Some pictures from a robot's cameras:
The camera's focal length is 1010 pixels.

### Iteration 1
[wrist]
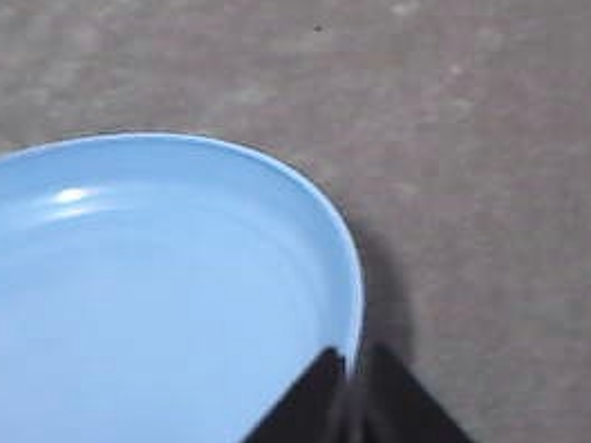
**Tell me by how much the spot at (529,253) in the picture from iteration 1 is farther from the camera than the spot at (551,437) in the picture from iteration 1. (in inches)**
Approx. 2.1 in.

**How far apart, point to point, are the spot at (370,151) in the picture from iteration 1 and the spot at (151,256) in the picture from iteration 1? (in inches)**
Approx. 3.6 in.


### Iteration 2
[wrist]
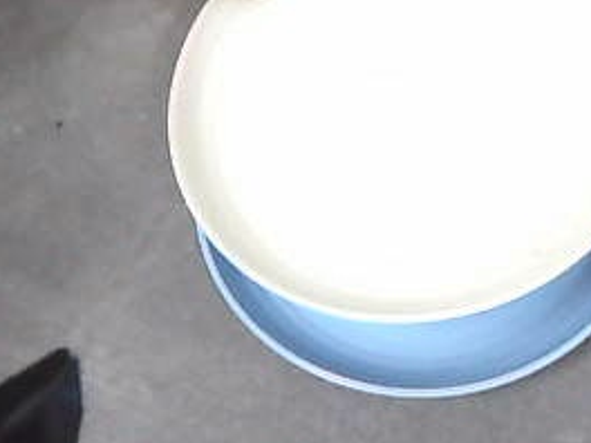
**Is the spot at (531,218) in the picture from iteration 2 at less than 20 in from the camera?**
Yes.


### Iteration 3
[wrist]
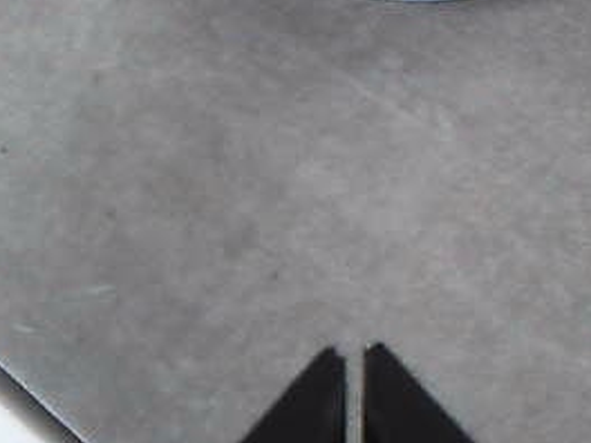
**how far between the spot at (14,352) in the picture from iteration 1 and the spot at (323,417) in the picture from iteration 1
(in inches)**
Approx. 9.1 in.

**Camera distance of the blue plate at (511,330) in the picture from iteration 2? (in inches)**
Approx. 16.2 in.

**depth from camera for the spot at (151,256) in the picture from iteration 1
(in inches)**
Approx. 13.2 in.

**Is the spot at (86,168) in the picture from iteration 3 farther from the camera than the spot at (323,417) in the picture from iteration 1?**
Yes.

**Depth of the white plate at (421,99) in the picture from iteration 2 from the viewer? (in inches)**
Approx. 16.9 in.

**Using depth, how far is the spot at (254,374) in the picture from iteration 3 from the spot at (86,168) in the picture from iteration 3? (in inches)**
Approx. 3.8 in.

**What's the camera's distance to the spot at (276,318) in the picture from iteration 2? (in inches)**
Approx. 16.8 in.

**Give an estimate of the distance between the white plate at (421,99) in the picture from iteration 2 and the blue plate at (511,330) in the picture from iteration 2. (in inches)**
Approx. 4.1 in.

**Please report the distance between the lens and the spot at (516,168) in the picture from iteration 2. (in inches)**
Approx. 16.1 in.

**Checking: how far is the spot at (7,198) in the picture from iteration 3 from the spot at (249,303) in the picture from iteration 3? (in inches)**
Approx. 4.1 in.

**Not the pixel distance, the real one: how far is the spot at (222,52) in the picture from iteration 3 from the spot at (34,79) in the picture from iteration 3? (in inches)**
Approx. 3.0 in.

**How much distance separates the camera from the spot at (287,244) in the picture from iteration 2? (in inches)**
Approx. 16.1 in.

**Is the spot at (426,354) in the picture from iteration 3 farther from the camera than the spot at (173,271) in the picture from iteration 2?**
No.

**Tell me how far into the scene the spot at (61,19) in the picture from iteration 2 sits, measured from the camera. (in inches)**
Approx. 20.9 in.

